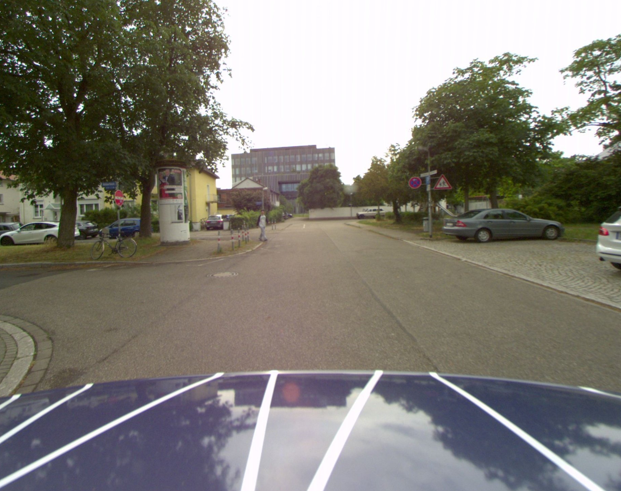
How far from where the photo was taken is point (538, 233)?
545 inches

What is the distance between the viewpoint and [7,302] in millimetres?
5841

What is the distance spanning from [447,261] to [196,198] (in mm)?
27154

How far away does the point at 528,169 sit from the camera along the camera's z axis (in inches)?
627

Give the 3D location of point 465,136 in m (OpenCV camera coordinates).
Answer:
(6.92, -5.01, 14.58)

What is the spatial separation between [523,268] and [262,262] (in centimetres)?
729

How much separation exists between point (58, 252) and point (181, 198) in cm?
548

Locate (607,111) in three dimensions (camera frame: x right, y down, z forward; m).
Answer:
(17.00, -7.89, 19.45)

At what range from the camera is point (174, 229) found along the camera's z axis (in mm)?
13842

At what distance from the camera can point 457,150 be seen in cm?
1480

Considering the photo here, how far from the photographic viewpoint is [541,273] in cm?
849

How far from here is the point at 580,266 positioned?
911cm

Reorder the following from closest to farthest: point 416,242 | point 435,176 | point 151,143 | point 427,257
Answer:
point 427,257, point 151,143, point 416,242, point 435,176

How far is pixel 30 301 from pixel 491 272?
1098 centimetres

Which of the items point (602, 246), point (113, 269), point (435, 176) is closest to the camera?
point (602, 246)

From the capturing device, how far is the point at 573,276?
8136mm

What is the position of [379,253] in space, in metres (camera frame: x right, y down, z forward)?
(2.51, 0.25, 12.26)

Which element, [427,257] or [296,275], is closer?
[296,275]

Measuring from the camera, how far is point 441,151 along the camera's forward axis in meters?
15.4

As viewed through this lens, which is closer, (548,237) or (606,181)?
(548,237)

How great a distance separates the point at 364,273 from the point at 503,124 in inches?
459

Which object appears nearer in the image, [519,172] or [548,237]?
[548,237]

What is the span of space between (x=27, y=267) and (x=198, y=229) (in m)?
18.4
